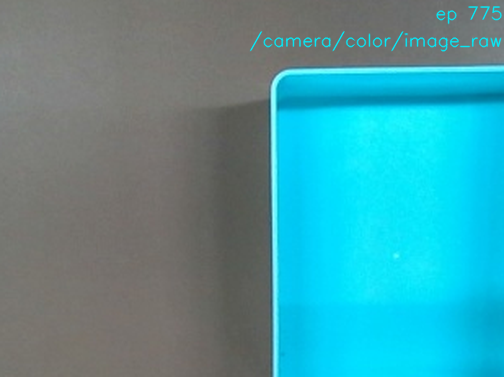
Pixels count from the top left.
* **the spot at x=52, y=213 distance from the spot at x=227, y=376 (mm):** 224
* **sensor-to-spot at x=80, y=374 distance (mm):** 582
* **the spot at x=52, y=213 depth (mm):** 578
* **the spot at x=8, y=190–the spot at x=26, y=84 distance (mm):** 97
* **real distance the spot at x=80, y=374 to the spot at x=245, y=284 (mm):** 180
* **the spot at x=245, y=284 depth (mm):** 584
